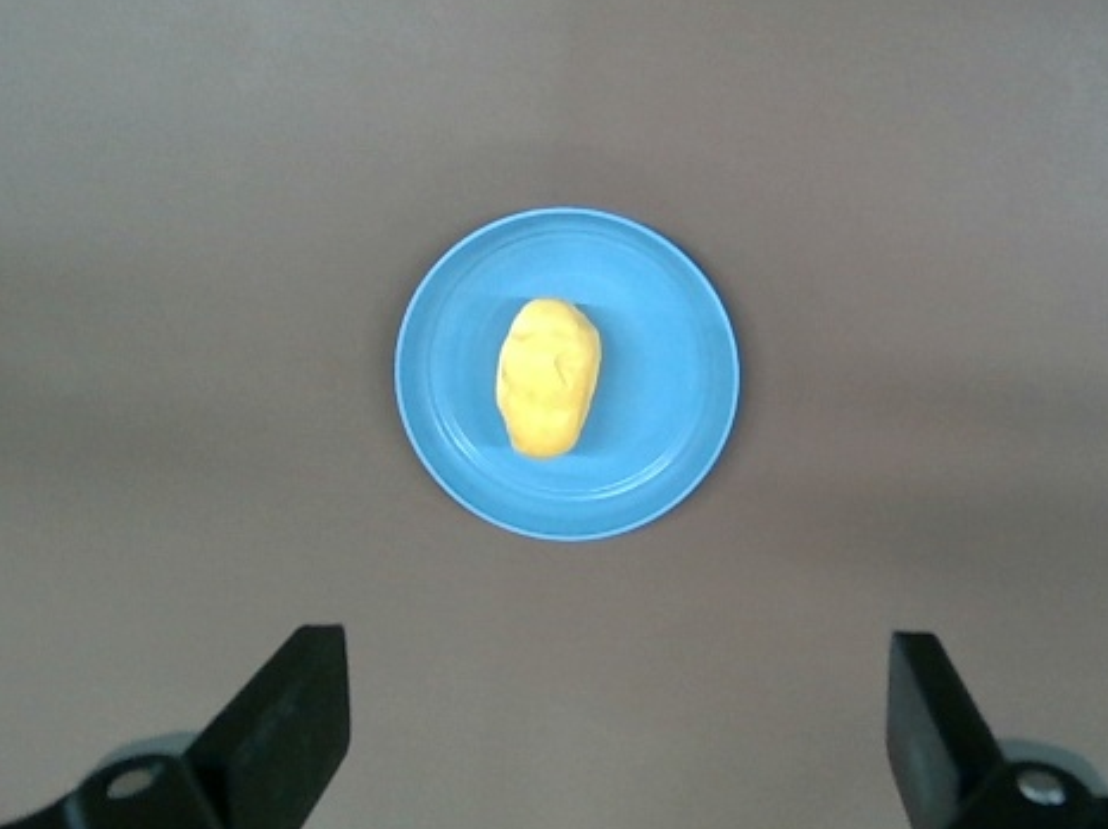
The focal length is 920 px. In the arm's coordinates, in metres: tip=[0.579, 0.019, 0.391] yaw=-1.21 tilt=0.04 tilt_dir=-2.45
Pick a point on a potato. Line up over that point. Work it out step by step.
Potato: pixel (550, 376)
Where the gripper would land: (655, 320)
Error right in the image ≈ -0.056 m
Error up in the image ≈ -0.022 m
Image right, in the arm's axes = (cos(yaw), sin(yaw)) = (cos(-1.21), sin(-1.21)) = (0.353, -0.936)
Image up, in the arm's axes = (-sin(yaw), cos(yaw)) = (0.936, 0.353)
Move = error right · image right + error up · image up = -0.056 · (0.353, -0.936) + (-0.022) · (0.936, 0.353) = (-0.040, 0.045) m
New position = tip + move = (0.579, 0.019) + (-0.040, 0.045) = (0.539, 0.064) m
Distance to move = √((-0.040)² + 0.045²) = 0.060 m
Already lined up (within 0.02 m)? 0.060 ≥ 0.02, so no
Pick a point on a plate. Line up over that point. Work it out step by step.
Plate: pixel (664, 340)
Where the gripper would land: (655, 320)
Error right in the image ≈ 0.005 m
Error up in the image ≈ -0.013 m
Image right, in the arm's axes = (cos(yaw), sin(yaw)) = (cos(-1.21), sin(-1.21)) = (0.353, -0.936)
Image up, in the arm's axes = (-sin(yaw), cos(yaw)) = (0.936, 0.353)
Move = error right · image right + error up · image up = 0.005 · (0.353, -0.936) + (-0.013) · (0.936, 0.353) = (-0.010, -0.009) m
New position = tip + move = (0.579, 0.019) + (-0.010, -0.009) = (0.569, 0.010) m
Distance to move = √((-0.010)² + (-0.009)²) = 0.013 m
Already lined up (within 0.02 m)? 0.013 < 0.02, so yes
